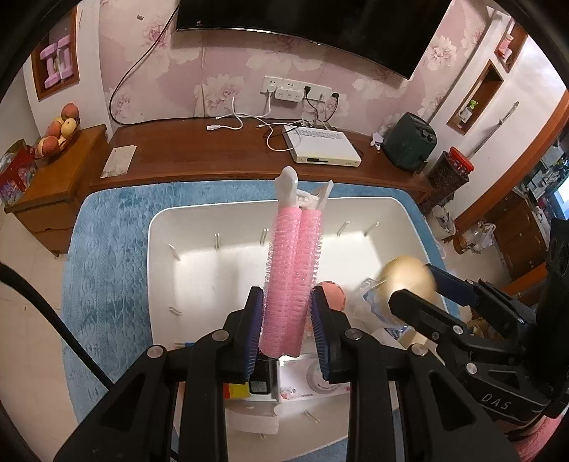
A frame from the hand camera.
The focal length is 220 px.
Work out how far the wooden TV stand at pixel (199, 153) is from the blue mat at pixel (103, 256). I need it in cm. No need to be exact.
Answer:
65 cm
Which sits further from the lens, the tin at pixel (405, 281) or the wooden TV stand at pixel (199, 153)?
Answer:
the wooden TV stand
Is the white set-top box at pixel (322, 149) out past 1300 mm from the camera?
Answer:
no
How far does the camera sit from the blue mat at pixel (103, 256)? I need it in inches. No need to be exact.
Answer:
9 in
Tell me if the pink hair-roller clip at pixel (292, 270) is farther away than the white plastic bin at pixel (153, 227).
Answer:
no
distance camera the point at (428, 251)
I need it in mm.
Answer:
373 mm
